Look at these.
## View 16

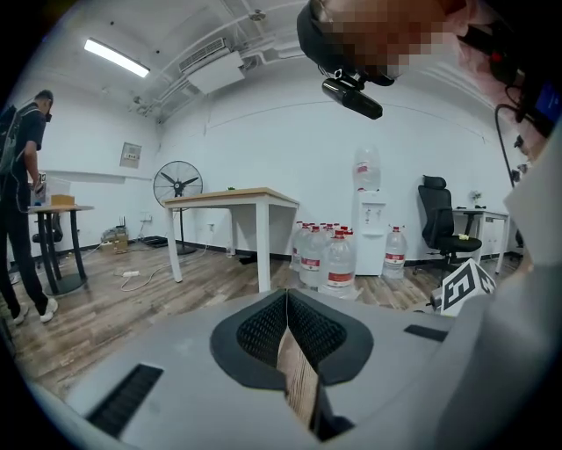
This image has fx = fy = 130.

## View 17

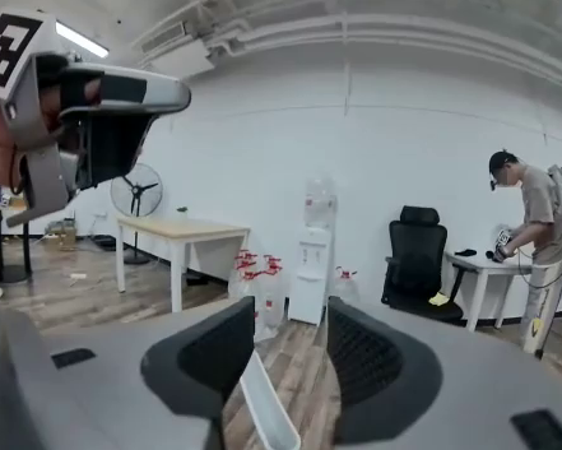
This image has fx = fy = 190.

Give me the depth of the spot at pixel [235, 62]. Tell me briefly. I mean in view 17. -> Looks like 2.16 m.
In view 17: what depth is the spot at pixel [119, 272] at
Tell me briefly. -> Depth: 1.61 m.
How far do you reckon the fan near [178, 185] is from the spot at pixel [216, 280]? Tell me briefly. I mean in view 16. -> Close to 1.53 m.
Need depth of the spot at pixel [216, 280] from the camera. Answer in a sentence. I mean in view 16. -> The camera is 1.10 m from the spot at pixel [216, 280].
